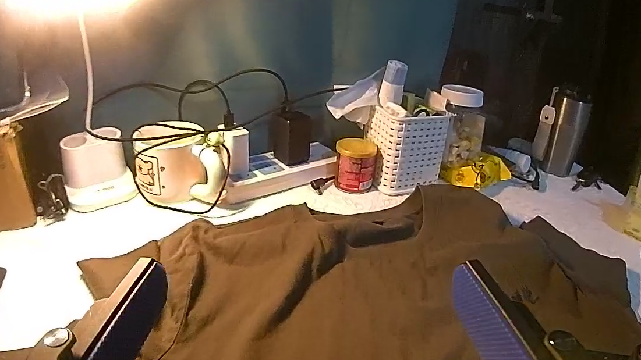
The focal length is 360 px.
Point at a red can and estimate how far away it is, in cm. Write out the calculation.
Position in the image: (356, 164)
Edge pixels: (356, 193), (357, 138)
Size in pixels = √((357 - 356)² + (193 - 138)²) = 55 px
Real size ≈ 7.7 cm
Depth = focal length × real size / size in pixels = 360 × 7.7 / 55 = 50.4 cm
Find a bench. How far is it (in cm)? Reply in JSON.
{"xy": [22, 291], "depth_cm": 25.1}
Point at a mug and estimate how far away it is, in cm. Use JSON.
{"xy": [168, 163], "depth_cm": 41.2}
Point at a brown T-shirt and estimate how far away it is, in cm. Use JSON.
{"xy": [314, 338], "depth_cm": 26.8}
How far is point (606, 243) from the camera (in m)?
0.37
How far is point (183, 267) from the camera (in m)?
0.30
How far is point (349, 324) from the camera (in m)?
0.28
